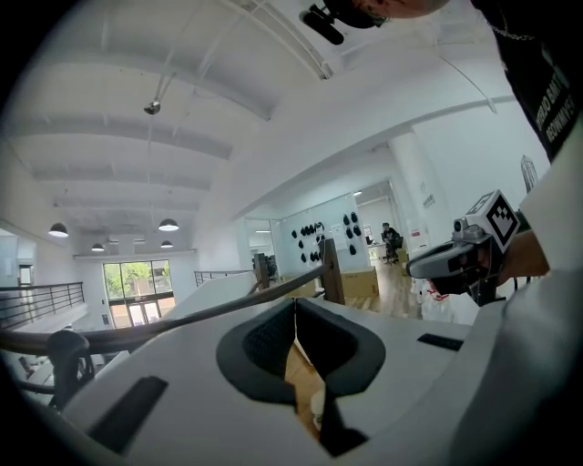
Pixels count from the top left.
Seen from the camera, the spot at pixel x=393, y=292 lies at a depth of 2.21 m.
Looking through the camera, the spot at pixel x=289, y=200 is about 4.07 m away.
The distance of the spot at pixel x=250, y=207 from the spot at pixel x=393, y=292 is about 3.21 m.
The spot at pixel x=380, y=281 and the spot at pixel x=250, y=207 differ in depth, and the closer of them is the spot at pixel x=250, y=207.
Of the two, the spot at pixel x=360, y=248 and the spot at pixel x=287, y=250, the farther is the spot at pixel x=287, y=250.
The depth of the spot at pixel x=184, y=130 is 1.85 m.
